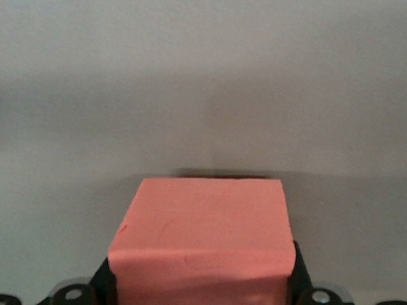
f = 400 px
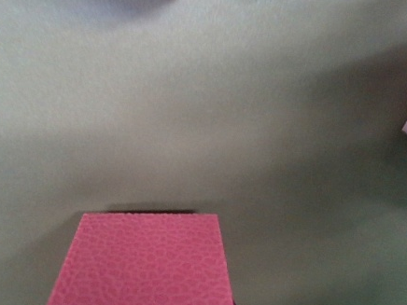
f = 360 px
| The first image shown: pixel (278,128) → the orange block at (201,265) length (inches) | 3 |
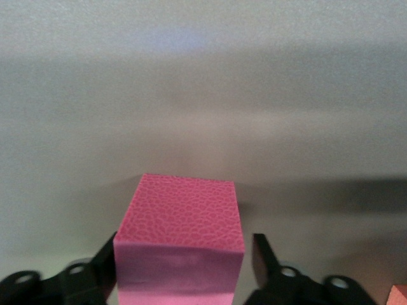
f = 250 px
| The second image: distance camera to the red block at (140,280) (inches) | 5 |
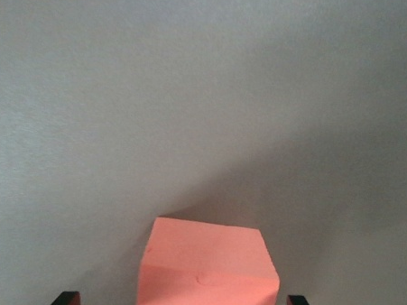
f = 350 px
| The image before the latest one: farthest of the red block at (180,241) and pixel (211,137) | pixel (211,137) |
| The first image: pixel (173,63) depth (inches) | 7 |
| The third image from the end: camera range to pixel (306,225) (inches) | 8 |
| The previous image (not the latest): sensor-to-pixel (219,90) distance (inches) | 5 |
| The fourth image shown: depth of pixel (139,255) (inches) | 8 |
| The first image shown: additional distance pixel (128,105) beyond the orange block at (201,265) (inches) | 2 |
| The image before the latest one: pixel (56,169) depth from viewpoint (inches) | 6 |
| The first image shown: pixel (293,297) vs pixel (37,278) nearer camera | pixel (293,297) |
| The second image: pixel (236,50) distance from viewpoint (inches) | 6 |
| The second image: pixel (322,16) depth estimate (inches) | 7 |
